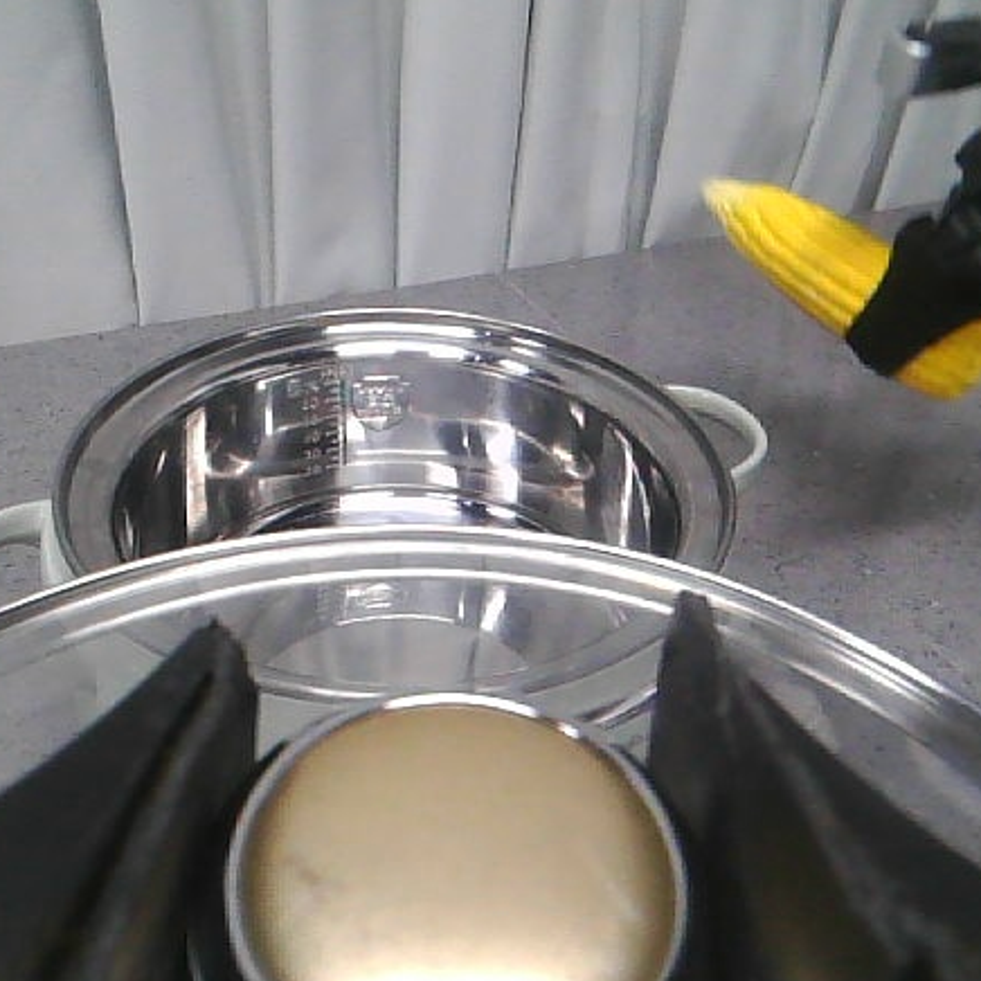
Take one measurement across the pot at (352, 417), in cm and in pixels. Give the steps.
Physical size ≈ 26.6 cm
Opposite edges: (58, 470), (756, 422)
Apparent size = √((756 - 58)² + (470 - 422)²) = 700 px
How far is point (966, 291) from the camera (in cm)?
46.0
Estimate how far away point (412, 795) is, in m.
0.096
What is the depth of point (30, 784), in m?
0.082
